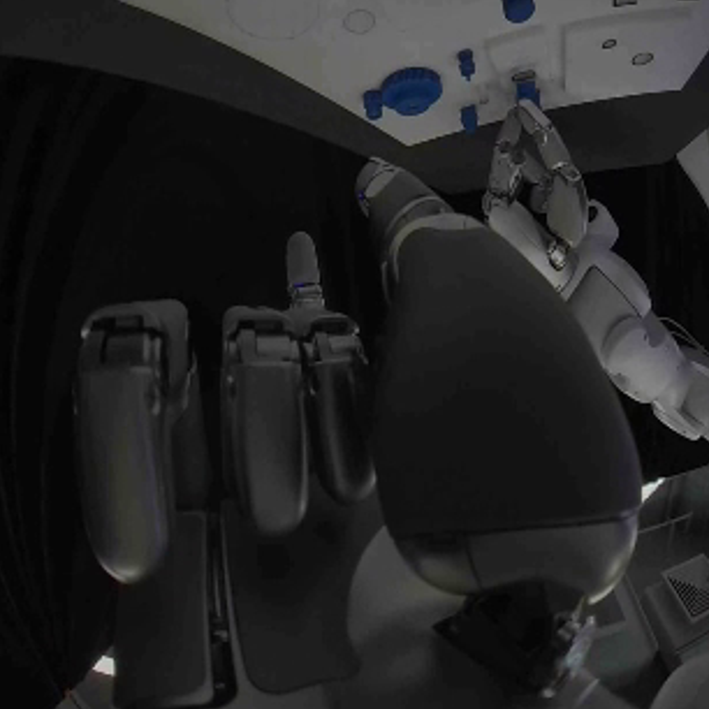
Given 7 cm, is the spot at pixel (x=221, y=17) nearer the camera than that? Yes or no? no
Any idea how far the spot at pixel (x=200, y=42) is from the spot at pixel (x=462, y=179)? approx 59.3 cm
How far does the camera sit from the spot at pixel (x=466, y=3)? That's 13.0 cm.
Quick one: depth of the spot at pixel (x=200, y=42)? I'd say 16.9 cm.
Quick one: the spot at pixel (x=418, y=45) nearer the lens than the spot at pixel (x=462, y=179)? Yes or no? yes
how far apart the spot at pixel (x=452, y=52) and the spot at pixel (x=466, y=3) Roughly 7.6 cm in a straight line.
